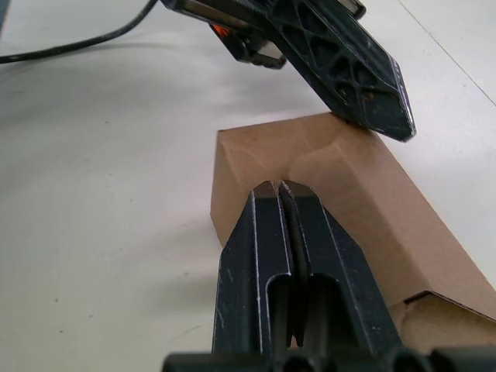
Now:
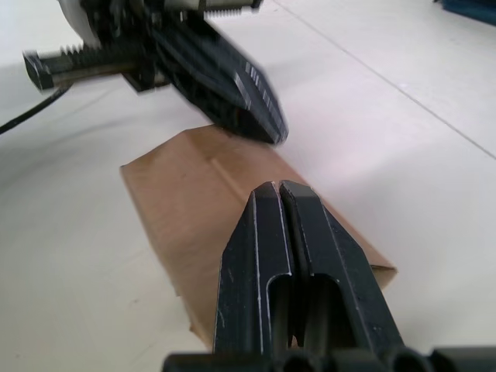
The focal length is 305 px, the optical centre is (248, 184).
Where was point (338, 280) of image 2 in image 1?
on the gripper
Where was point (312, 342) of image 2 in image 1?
on the gripper
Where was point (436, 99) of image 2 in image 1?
out of view
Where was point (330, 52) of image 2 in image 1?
[429, 46]
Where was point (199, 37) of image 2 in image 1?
moved
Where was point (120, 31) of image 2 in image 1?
out of view
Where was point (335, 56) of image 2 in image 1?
[434, 53]
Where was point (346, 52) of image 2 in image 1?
[447, 51]
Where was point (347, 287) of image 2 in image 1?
on the gripper
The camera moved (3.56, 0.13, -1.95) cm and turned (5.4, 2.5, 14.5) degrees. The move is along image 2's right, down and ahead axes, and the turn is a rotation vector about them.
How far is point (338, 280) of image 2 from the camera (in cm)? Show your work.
Match in image 1: it moves with the camera, so can't triangulate
Estimated depth ≈ 5.8 cm
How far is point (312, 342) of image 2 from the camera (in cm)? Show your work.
Match in image 1: it moves with the camera, so can't triangulate
Estimated depth ≈ 6.3 cm
